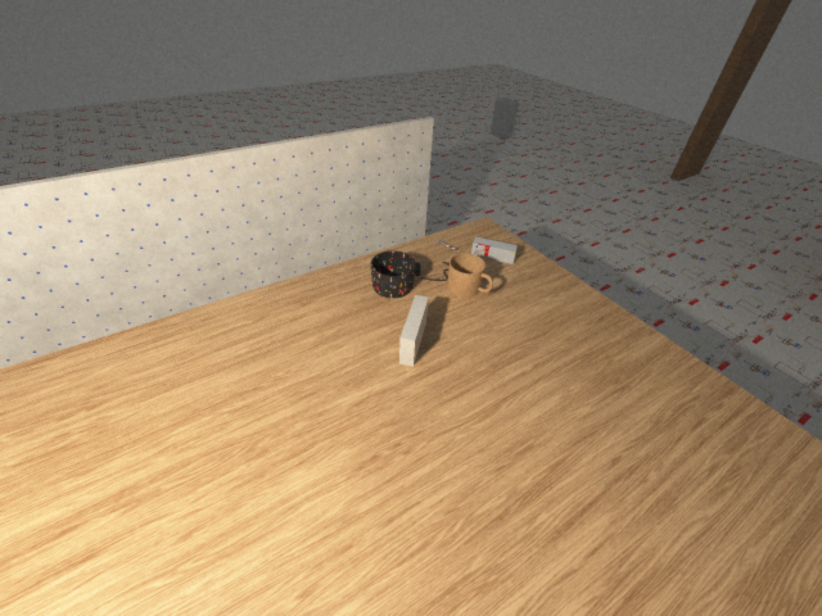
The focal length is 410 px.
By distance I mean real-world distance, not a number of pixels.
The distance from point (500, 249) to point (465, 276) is 0.21 meters.
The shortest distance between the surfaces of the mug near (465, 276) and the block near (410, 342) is 0.12 meters.
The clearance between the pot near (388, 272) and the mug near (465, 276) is 0.08 meters.
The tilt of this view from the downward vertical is 48°.
